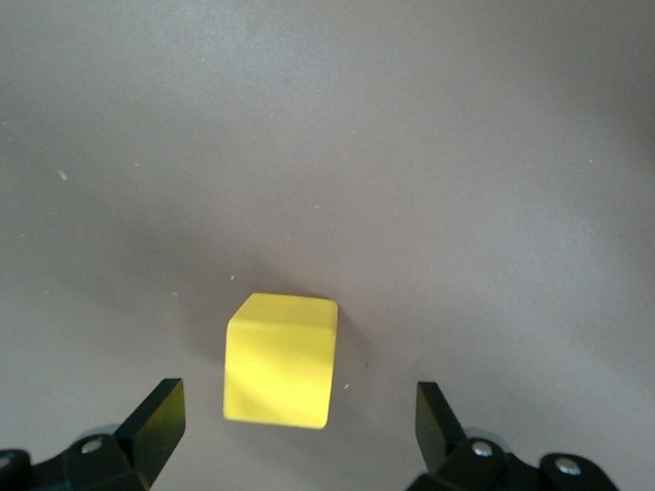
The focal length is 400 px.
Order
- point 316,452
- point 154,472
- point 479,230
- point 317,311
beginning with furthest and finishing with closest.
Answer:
point 316,452, point 479,230, point 317,311, point 154,472

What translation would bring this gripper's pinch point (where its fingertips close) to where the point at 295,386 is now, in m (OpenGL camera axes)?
(-0.004, -0.001, -0.009)

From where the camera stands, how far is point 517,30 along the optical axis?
200 mm

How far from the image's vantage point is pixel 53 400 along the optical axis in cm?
23.5

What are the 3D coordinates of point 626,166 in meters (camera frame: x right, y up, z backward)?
(0.158, 0.043, -0.209)

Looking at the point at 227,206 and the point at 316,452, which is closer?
the point at 227,206

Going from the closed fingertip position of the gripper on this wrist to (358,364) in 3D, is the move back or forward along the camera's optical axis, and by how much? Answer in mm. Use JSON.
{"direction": "forward", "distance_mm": 64}

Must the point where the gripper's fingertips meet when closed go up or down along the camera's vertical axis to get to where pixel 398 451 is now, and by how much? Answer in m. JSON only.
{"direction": "down", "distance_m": 0.063}

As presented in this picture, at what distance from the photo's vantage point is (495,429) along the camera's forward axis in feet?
0.760

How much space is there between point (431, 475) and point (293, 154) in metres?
0.165

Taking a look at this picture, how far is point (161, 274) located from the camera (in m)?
0.223

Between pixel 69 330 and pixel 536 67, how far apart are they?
0.297 m

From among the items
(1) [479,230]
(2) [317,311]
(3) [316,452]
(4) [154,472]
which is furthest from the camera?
(3) [316,452]

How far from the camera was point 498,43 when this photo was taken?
0.661ft

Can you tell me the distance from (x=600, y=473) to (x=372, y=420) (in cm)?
15.1

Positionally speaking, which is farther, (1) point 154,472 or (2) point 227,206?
(2) point 227,206

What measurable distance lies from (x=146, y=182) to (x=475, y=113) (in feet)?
0.591

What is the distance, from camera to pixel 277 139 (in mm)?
211

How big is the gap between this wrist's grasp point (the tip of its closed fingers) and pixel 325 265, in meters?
0.075

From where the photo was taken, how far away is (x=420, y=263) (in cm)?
21.8

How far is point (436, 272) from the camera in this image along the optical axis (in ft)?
0.719

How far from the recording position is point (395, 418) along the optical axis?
232mm

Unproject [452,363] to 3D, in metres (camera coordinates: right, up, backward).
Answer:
(0.070, -0.067, -0.226)

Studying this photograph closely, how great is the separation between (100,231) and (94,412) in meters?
0.110

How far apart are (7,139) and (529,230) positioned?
289 mm

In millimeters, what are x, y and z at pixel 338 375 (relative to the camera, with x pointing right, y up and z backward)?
(5, -74, -229)
